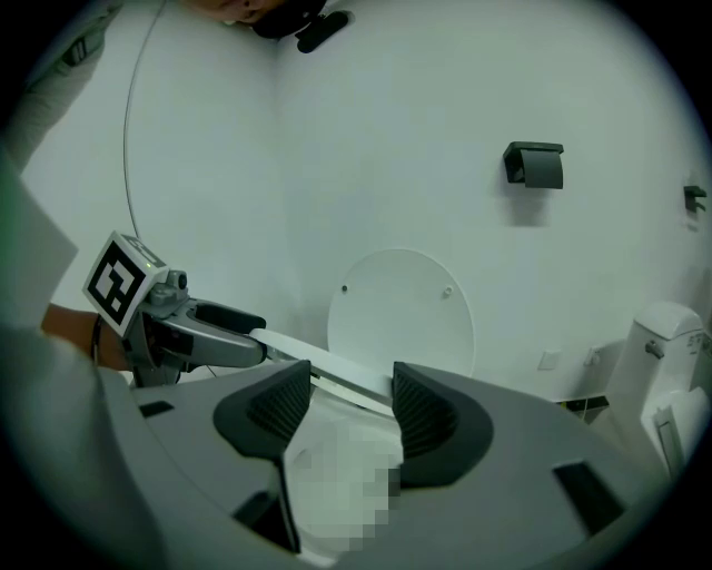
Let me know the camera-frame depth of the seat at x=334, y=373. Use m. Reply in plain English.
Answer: The distance between the lens and the seat at x=334, y=373 is 0.09 meters.
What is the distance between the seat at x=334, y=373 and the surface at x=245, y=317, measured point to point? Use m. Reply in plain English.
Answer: Going straight from the seat at x=334, y=373 to the surface at x=245, y=317 covers 0.18 meters.
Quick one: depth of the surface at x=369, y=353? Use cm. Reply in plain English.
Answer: Along the camera's viewing axis, the surface at x=369, y=353 is 42 centimeters out.
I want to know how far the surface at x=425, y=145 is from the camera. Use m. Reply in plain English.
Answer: The estimated depth of the surface at x=425, y=145 from the camera is 0.47 meters.
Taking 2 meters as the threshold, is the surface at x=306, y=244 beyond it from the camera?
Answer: no
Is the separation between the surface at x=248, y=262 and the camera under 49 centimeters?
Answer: no
